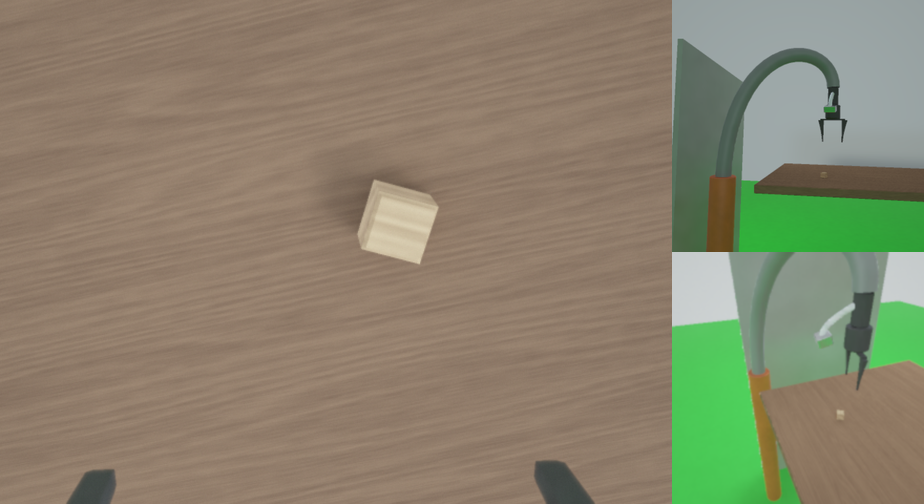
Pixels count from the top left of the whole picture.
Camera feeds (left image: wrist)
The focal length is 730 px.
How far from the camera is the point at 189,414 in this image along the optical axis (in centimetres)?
29.4

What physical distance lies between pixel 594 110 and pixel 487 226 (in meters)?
0.06

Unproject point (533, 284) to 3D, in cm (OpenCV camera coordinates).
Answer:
(7.5, 1.2, 28.3)

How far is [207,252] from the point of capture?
0.27m

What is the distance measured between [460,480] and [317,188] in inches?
5.46

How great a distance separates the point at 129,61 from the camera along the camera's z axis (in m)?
0.25

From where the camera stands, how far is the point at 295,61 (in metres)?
0.25

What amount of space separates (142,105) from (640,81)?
0.18 metres

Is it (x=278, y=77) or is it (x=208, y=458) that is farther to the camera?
(x=208, y=458)

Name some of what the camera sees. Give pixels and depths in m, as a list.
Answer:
- cube (397,222): 0.251 m

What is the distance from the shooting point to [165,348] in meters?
0.28

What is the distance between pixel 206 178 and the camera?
10.44 inches

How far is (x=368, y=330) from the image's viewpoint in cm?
28.6

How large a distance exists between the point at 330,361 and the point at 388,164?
0.08m

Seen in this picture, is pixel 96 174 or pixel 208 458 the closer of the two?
pixel 96 174

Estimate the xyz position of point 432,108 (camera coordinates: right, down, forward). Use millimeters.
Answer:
(34, -51, 261)

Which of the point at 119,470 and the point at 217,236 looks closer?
the point at 217,236

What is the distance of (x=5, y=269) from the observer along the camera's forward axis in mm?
272
